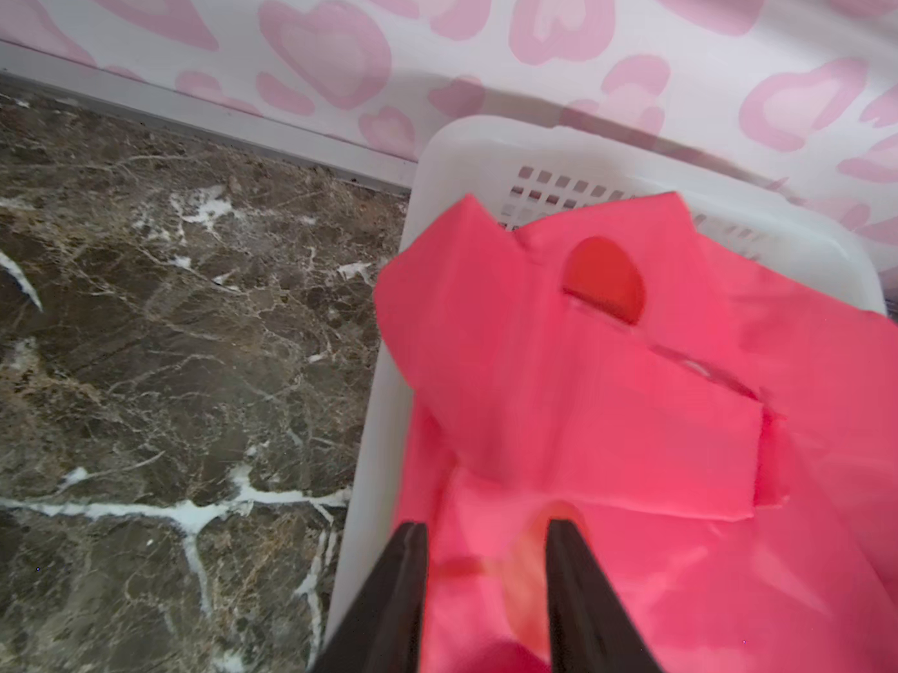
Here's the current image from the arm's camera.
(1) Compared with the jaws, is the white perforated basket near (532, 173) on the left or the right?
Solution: From what I can see, right.
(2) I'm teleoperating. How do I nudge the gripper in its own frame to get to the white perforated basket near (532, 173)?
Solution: It's 2.4 centimetres to the right, 3.7 centimetres up and 18.0 centimetres forward.
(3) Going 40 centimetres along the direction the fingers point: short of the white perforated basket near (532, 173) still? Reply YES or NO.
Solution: NO.
